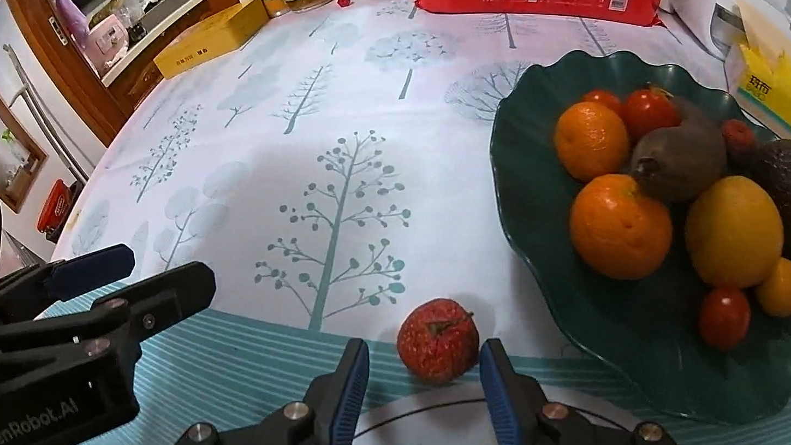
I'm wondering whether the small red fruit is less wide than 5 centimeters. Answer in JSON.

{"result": true}

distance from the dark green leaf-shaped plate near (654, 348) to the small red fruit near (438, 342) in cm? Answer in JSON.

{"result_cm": 8.8}

